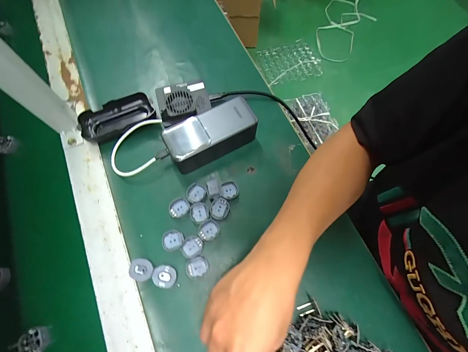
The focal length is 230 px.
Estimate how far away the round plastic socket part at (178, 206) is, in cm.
32.6
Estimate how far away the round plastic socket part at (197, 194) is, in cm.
32.8
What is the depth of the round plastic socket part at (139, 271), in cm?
29.3
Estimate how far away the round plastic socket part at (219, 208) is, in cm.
31.9
